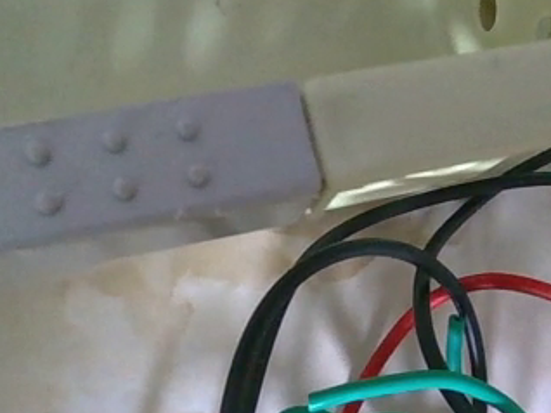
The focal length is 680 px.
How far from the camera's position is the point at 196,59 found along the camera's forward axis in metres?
0.151

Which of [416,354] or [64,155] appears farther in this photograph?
[416,354]

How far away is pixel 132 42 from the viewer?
0.150 m

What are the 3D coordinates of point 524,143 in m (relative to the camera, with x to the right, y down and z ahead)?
(0.024, -0.006, 0.066)

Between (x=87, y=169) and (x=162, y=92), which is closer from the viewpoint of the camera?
(x=87, y=169)

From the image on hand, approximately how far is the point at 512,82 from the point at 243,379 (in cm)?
8.1

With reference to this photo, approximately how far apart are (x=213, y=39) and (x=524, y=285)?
0.087 m

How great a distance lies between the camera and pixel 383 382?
127 millimetres

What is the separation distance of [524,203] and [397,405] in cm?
5.6

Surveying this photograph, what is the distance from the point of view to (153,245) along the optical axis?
68 mm

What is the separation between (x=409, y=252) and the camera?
135mm

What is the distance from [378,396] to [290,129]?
0.081 metres

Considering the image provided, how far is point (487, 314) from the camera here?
0.149m

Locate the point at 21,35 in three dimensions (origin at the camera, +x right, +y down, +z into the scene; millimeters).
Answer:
(-52, -35, 148)

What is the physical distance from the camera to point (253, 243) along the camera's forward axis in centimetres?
14.7

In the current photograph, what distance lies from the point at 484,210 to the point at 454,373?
44 mm

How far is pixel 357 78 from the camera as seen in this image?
65mm

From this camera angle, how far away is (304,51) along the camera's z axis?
6.07 inches

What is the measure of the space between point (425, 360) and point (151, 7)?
94 millimetres

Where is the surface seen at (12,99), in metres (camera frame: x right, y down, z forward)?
(-0.053, -0.021, 0.144)
